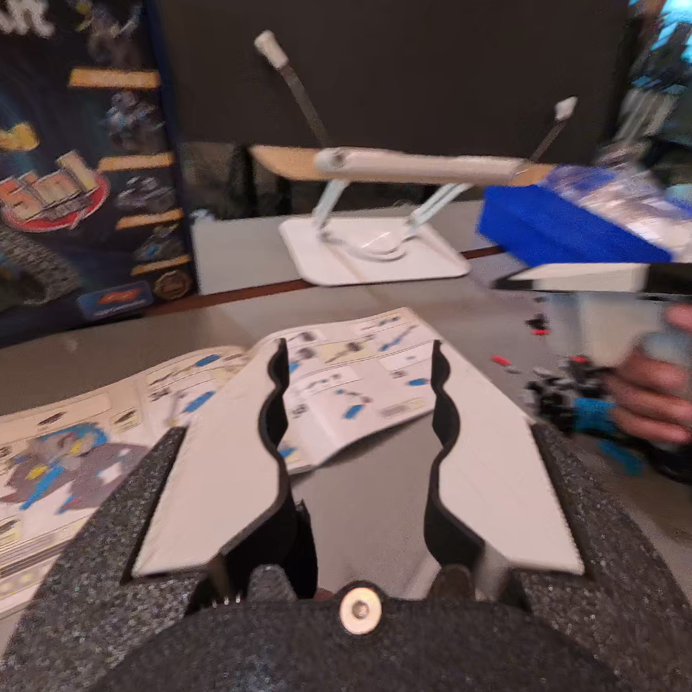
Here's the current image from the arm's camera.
Seen from the camera, which is farther off, point <74, 512> or point <548, 422>?
point <548, 422>
Seen from the camera, which is farther off, point <508, 268> or point <393, 104>?
point <508, 268>
Seen from the camera, which is farther off, point <536, 168> or point <658, 57>?
point <658, 57>
the depth at point <49, 215> in centimeters? No need to be exact. Number only.
26
